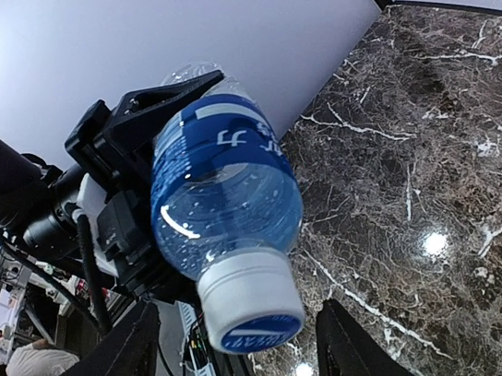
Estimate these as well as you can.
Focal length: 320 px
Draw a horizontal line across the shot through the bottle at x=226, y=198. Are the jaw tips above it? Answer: no
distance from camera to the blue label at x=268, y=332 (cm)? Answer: 8.2 centimeters
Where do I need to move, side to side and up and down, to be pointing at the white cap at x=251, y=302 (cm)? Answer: 0.3 centimeters to the right, then 1.8 centimeters up
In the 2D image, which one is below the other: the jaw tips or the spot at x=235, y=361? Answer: the spot at x=235, y=361
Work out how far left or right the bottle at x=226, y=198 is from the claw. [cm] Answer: 0.4 centimeters to the left
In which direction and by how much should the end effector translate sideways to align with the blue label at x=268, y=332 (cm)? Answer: 0.8 centimeters to the right
